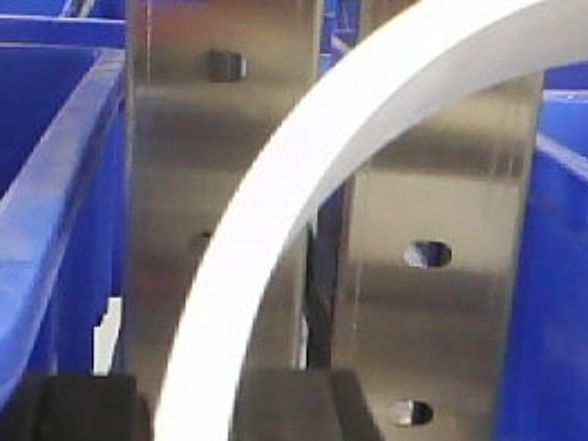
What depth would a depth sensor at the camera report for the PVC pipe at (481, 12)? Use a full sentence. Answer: The PVC pipe at (481, 12) is at a depth of 5.1 inches.
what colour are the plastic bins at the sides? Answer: the bins are blue.
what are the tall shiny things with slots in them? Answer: they look like metal strips or posts with holes punched in them.
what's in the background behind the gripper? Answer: metal strips and blue plastic bins
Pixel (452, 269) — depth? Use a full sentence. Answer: The distance between the lens and pixel (452, 269) is 12.0 inches.
